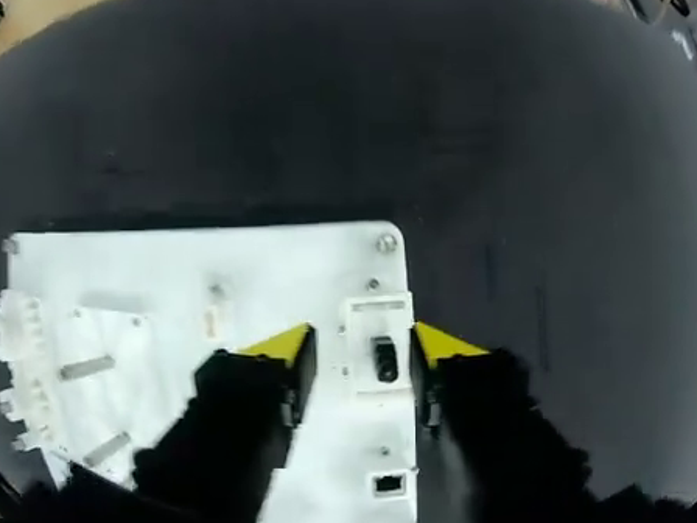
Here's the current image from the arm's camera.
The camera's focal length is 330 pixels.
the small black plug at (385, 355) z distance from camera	5 in
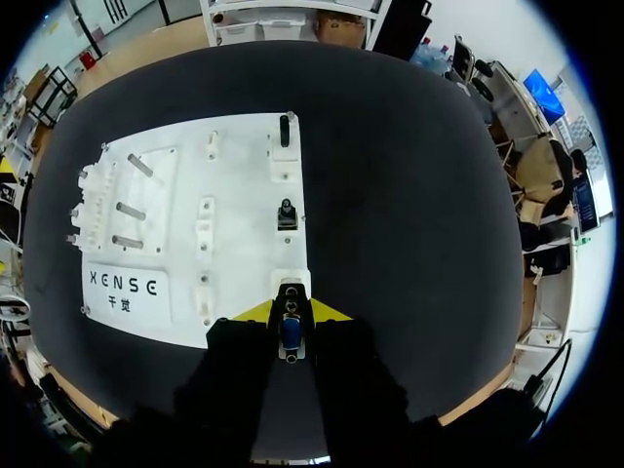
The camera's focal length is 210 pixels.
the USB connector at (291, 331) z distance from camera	4 in
